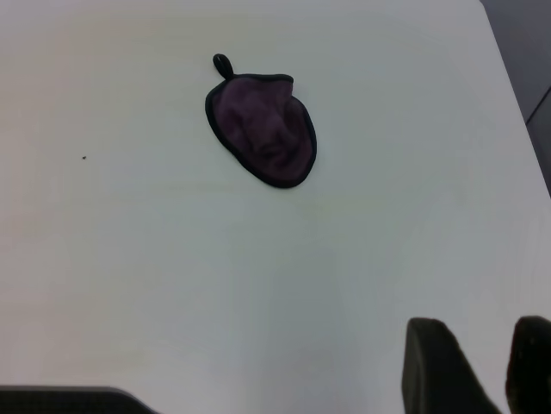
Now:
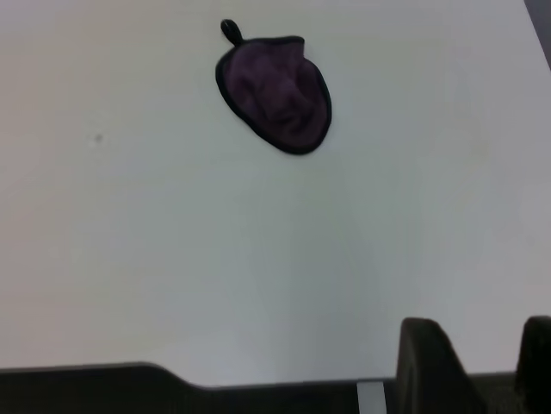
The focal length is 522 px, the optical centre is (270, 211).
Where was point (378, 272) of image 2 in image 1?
[355, 308]
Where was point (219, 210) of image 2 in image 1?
[200, 237]
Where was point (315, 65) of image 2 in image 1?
[302, 104]
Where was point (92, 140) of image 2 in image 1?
[77, 160]
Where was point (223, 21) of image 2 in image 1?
[215, 56]
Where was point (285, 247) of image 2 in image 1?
[263, 277]
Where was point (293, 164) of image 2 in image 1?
[276, 196]
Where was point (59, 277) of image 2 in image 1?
[30, 295]
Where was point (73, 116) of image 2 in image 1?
[60, 136]
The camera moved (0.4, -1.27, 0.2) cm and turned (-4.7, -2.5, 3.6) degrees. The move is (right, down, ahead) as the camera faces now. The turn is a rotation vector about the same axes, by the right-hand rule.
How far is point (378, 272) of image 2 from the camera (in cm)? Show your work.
Match in image 1: (355, 308)
Lens distortion: small
With the camera's turn undone = (355, 308) rotated by (4.7, 2.5, -3.6) degrees = (382, 259)
Parallax in y = 259 − 272 = -13 px
Pixels from centre = 259 − 211 = 48 px
Depth = (focal length × move down − pixels from centre × move ahead) / parallax = (522 × (-1.27) − 48 × 0.2) / (-13) = (-662.94 − 9.6) / (-13) = -672.54 / (-13) = 51.7 cm
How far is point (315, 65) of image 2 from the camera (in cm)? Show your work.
Match in image 1: (302, 104)
Lens distortion: small
With the camera's turn undone = (302, 104) rotated by (4.7, 2.5, -3.6) degrees = (318, 56)
Parallax in y = 56 − 65 = -9 px, too small to triangulate
Depth ≈ 62.5 cm
